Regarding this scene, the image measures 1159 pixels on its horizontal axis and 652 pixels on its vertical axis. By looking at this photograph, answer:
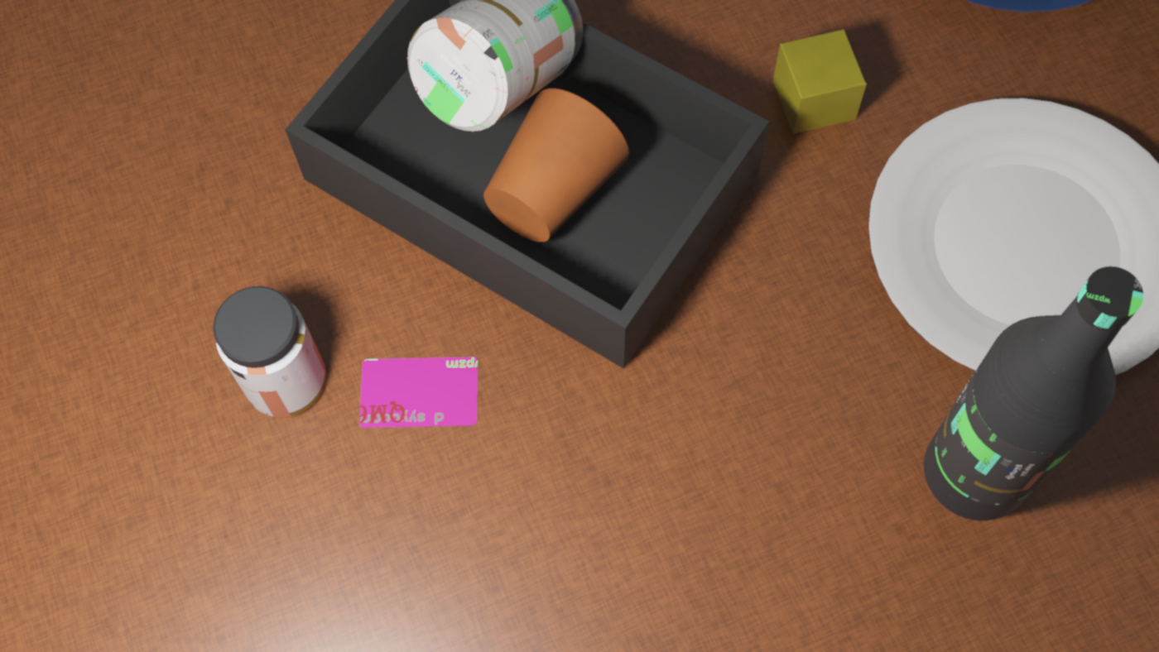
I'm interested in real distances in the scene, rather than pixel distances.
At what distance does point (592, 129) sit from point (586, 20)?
0.575 ft

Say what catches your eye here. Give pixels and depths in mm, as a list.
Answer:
- cup (554, 165): 1041 mm
- card (419, 392): 1052 mm

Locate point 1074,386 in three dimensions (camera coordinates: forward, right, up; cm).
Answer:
(81.1, 28.2, -3.5)

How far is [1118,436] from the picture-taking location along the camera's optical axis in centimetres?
103.2

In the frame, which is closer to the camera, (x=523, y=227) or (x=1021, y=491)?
(x=1021, y=491)

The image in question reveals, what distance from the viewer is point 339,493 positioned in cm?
102.3

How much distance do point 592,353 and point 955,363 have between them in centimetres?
27.0

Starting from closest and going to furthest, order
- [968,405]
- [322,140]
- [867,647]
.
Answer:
[968,405], [867,647], [322,140]

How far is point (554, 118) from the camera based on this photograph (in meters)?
1.05

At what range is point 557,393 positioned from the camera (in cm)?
105.2

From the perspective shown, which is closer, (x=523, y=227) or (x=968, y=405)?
(x=968, y=405)

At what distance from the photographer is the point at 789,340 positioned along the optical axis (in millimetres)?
1066

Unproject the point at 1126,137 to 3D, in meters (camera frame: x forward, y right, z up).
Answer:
(1.112, 0.427, 0.147)

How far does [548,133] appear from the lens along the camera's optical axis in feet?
3.44

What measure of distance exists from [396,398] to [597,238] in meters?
0.20

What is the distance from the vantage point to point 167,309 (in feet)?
3.56

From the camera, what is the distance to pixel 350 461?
103.2cm

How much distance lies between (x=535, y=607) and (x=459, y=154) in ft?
1.21
